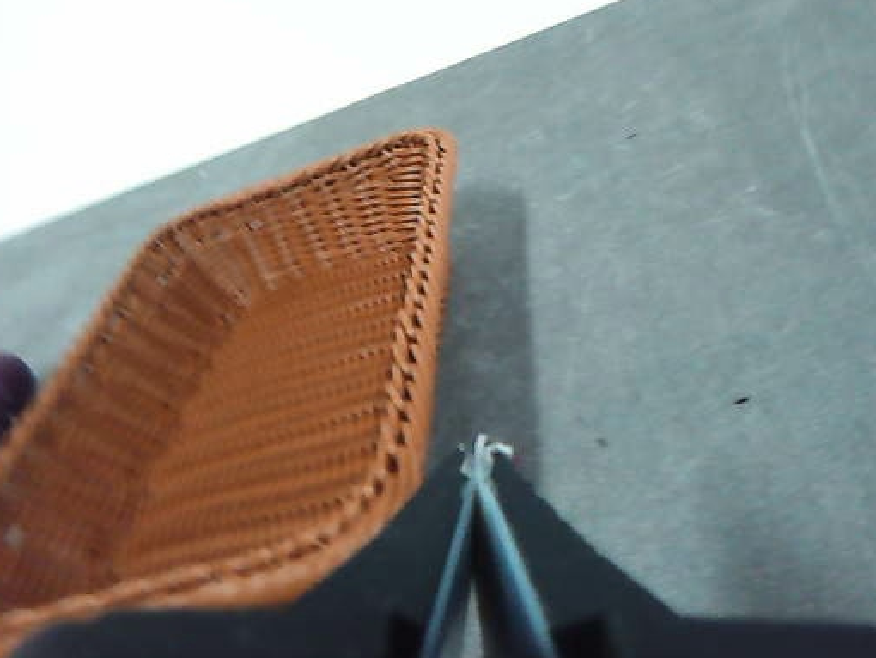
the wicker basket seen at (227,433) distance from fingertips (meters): 0.257
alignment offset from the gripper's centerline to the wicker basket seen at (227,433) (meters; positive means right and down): -0.118, 0.109
